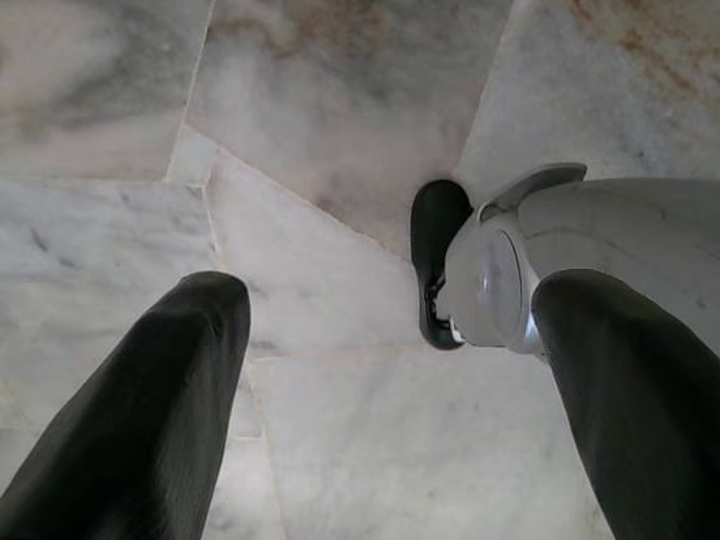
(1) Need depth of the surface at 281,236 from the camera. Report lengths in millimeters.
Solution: 608 millimeters
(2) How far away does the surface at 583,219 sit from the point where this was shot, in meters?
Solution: 0.201 meters
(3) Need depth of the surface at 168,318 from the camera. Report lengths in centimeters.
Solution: 7.7 centimeters
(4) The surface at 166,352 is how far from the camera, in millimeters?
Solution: 69 millimeters
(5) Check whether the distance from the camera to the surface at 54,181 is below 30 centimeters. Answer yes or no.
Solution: no
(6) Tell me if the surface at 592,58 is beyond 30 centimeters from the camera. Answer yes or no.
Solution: yes
